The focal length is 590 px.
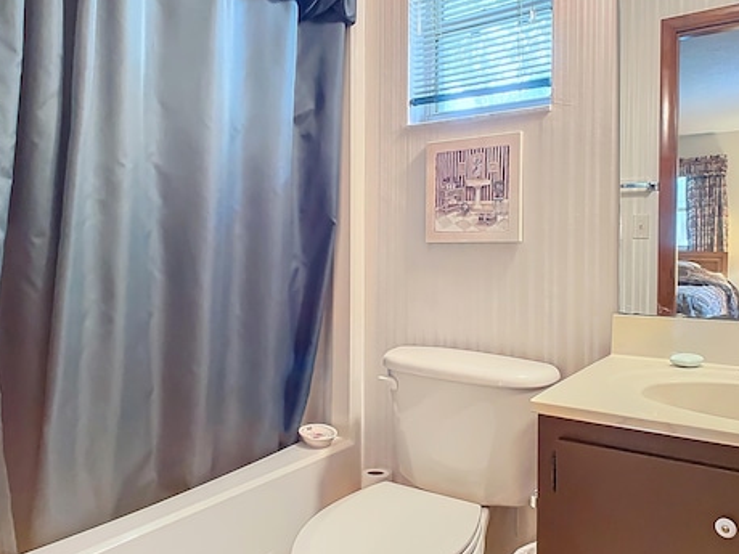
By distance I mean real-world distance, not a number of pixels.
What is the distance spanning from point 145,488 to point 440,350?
32.2 inches

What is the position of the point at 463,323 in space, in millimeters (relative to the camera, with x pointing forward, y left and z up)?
(1692, -272, -133)

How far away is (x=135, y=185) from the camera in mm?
1388

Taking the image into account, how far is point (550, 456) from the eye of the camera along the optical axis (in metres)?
1.05

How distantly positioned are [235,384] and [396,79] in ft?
3.39

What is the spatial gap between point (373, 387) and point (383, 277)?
0.36 m

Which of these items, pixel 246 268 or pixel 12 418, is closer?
pixel 12 418

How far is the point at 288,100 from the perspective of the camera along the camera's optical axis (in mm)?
1713

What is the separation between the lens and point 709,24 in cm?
132

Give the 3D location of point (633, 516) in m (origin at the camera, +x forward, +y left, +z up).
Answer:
(0.97, -0.43, -0.39)

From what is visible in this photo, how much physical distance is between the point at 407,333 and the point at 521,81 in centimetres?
81

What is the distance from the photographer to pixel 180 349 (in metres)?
1.51

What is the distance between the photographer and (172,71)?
1.45m

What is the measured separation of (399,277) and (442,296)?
165 mm

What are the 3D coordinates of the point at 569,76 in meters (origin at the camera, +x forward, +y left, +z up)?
(1.49, -0.52, 0.52)

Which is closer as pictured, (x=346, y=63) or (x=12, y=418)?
(x=12, y=418)

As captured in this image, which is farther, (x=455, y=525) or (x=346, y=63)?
(x=346, y=63)

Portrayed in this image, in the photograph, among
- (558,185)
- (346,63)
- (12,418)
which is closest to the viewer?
(12,418)

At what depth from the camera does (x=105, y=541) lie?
127 centimetres

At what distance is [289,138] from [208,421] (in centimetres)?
83

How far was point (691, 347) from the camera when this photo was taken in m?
1.34

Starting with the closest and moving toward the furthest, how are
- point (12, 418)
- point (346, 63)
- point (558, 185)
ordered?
point (12, 418), point (558, 185), point (346, 63)

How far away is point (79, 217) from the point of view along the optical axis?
126 centimetres
